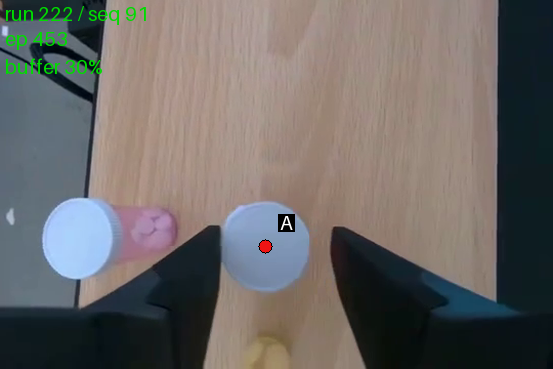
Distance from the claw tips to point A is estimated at 10 millimeters.
